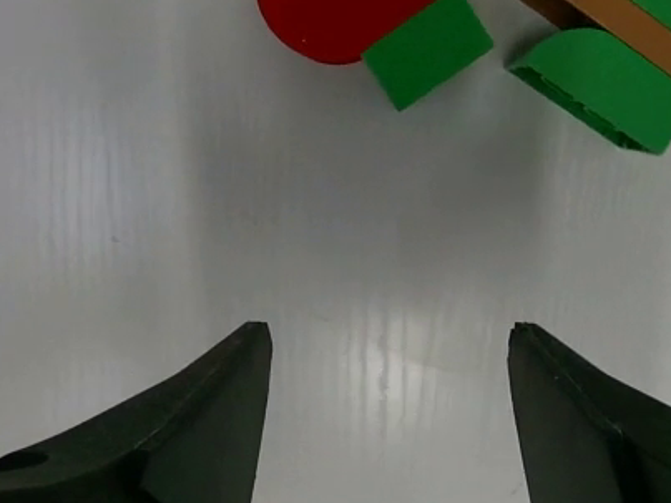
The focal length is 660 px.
Prompt: How much length does the green lego brick at column 444, row 39 have in m?
Response: ~0.031 metres

Prompt: Tell me the distance from the camera to the green lego brick at column 444, row 39. Use m.
Response: ~0.175 metres

Prompt: How wide is the green lego brick at column 444, row 39 from the gripper's point of view in m?
Response: ~0.019 metres

